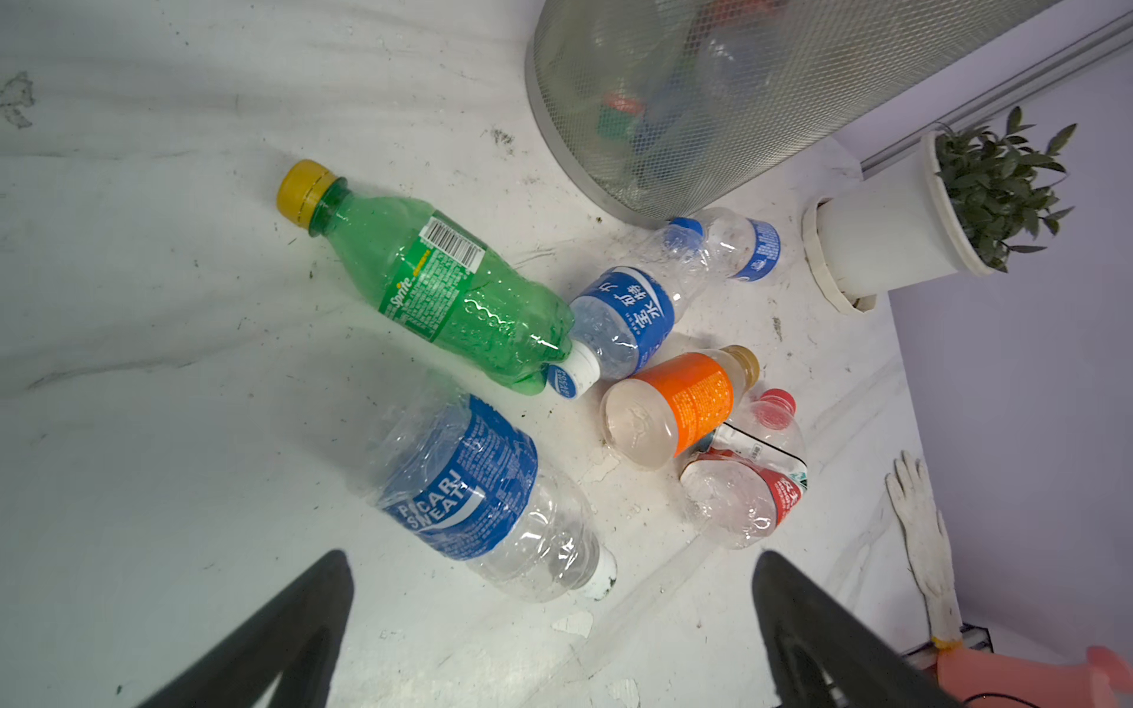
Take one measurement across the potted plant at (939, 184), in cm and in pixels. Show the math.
Actual span ≈ 14.6 cm
Edge pixels: (926, 135), (964, 270)
Span in the image = √((964 - 926)² + (270 - 135)²) = 140 px
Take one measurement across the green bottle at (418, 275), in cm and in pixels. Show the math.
Actual span ≈ 5.6 cm
Edge pixels: (389, 317), (456, 223)
Span in the image = √((456 - 389)² + (317 - 223)²) = 115 px
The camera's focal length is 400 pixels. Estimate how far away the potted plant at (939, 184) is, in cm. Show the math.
Distance from the camera = focal length × actual span / span in the image = 400 × 14.6 / 140 = 41.7 cm
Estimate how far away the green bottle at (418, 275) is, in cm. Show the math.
Distance from the camera = focal length × actual span / span in the image = 400 × 5.6 / 115 = 19.5 cm
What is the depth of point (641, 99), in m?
0.267
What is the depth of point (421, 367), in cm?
23.9
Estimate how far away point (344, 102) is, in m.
0.251
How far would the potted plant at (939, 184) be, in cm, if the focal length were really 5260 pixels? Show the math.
Distance from the camera = focal length × actual span / span in the image = 5260 × 14.6 / 140 = 548.5 cm
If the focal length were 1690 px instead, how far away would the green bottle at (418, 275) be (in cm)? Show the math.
Distance from the camera = focal length × actual span / span in the image = 1690 × 5.6 / 115 = 82.3 cm
